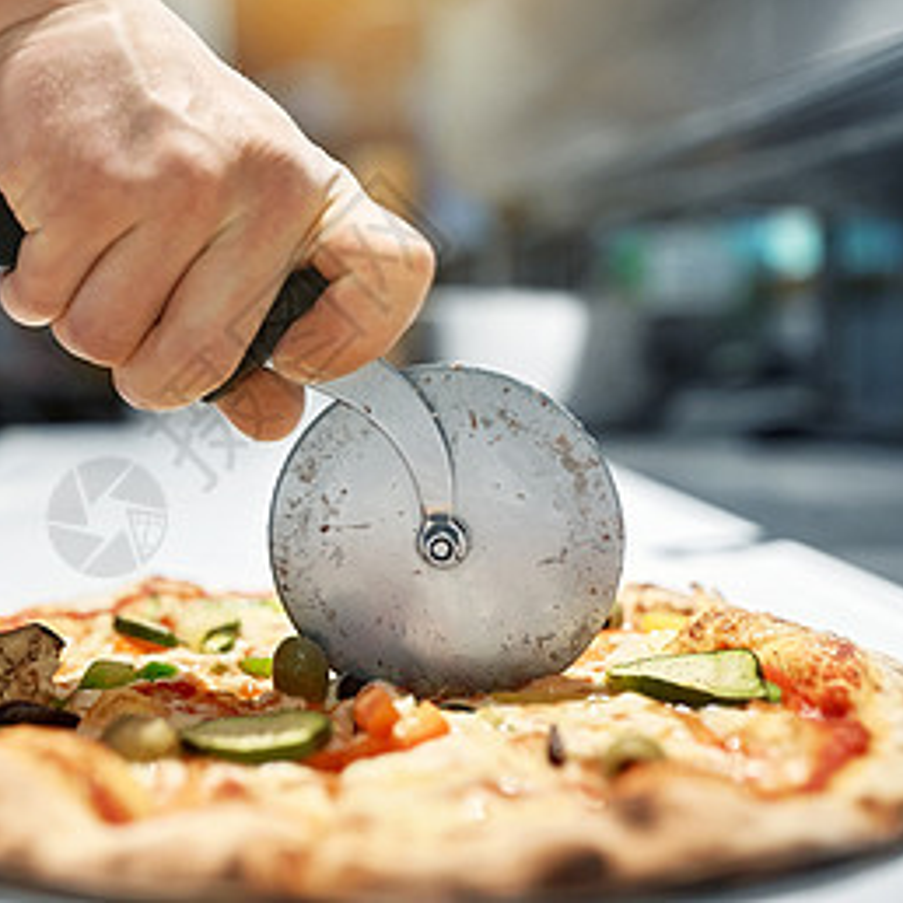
Operator: Say whether the pizza cutter at <379, 488> is located less than 0.8 m from the camera that shot this. Return a boolean.
Robot: True
Operator: Quick check: how far is the pizza cutter at <379, 488> from the surface at <190, 631> in m?
Robot: 0.107 m.
Operator: What depth would a depth sensor at the camera report for the surface at <211, 239> in m?
Robot: 0.559 m.
Operator: From where this photo was taken, how far away is the sliced zucchini at <694, 677> in m?
Robot: 0.586 m.
Operator: What's the range from the camera to the surface at <411, 432> in m?
Robot: 0.600 m.
